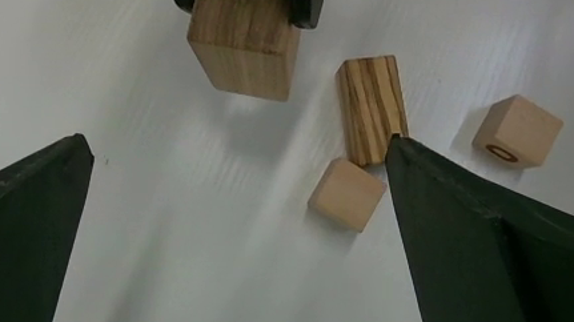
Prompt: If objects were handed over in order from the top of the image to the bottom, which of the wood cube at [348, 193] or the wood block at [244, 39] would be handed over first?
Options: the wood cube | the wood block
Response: the wood block

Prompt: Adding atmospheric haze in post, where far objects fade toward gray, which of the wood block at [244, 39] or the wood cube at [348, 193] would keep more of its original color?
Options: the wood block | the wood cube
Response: the wood block

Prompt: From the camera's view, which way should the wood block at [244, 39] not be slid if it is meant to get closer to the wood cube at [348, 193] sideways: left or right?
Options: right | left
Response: left

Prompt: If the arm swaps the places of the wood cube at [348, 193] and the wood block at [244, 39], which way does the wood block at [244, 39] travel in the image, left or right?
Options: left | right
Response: right

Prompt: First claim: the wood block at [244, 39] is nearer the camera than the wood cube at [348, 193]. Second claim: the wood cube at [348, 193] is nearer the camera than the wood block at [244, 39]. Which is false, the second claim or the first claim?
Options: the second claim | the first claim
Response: the second claim

